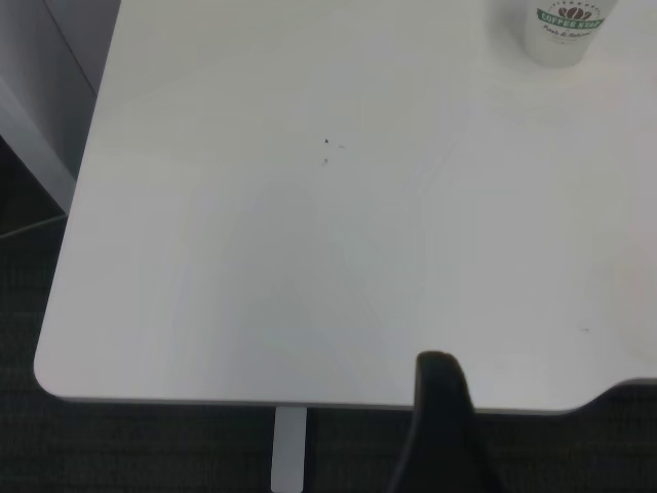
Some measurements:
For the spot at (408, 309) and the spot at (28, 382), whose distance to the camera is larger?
The spot at (28, 382) is further.
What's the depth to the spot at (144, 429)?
It's roughly 135.0 centimetres from the lens.
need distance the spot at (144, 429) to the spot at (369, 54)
103.0 centimetres
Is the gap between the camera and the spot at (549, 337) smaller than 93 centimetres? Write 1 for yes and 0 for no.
1
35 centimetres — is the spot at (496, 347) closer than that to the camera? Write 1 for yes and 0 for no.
0
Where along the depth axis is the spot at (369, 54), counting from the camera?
I'd say 61.3 centimetres.
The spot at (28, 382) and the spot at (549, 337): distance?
I'd say 127.2 centimetres.
